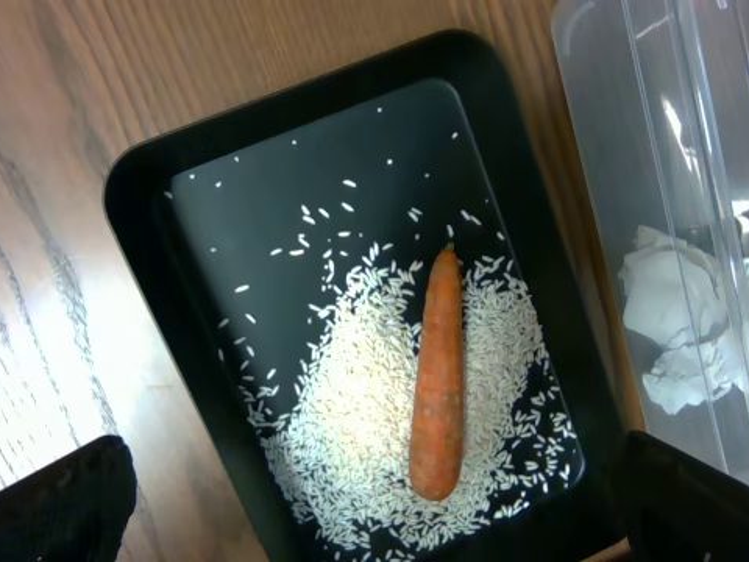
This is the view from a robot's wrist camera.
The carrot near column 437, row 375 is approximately 2.4 centimeters in width.
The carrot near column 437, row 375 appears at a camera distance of 25.7 centimeters.
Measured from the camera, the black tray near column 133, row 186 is 23.1 centimeters away.
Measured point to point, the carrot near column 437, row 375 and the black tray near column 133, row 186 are 17.1 centimeters apart.
